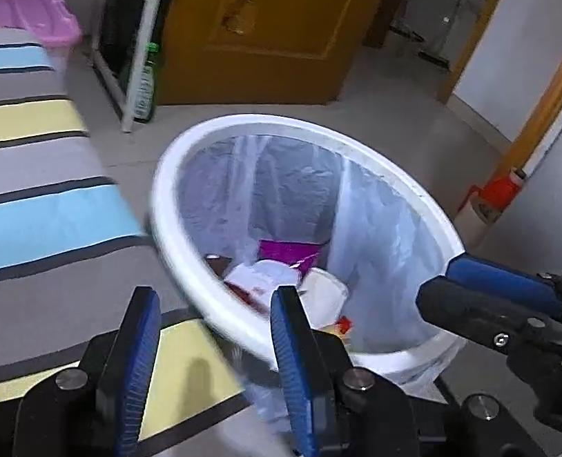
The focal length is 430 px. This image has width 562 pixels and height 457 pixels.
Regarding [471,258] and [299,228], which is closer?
[471,258]

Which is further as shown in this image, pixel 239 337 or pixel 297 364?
pixel 239 337

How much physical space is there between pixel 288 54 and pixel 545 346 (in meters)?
1.427

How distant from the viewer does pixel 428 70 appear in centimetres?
299.5

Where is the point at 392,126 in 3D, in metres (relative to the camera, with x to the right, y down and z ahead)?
(0.518, -0.451, 1.857)

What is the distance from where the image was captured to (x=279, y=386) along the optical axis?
8.82 inches

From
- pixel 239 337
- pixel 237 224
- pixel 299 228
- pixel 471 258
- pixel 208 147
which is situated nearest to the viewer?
pixel 471 258

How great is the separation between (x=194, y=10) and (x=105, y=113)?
0.398 m

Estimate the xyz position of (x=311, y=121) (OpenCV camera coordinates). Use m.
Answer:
(0.122, -0.403, 1.576)

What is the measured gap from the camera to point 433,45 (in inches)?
129.71

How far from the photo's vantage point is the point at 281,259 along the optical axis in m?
0.428

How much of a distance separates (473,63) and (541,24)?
525 mm

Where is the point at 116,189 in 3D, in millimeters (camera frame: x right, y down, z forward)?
(-101, -23, 247)

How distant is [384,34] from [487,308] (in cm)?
305.1

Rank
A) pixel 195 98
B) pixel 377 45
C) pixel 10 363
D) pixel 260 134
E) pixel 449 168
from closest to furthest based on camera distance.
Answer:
pixel 10 363 < pixel 260 134 < pixel 195 98 < pixel 449 168 < pixel 377 45

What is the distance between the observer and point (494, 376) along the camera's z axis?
818 millimetres

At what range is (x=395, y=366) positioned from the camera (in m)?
0.220

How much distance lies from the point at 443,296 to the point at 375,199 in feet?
0.812

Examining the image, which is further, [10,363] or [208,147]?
[208,147]

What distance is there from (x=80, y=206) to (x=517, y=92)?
2527 millimetres

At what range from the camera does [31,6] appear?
784mm

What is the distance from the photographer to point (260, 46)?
1.298 metres

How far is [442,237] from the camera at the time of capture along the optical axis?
33.7cm
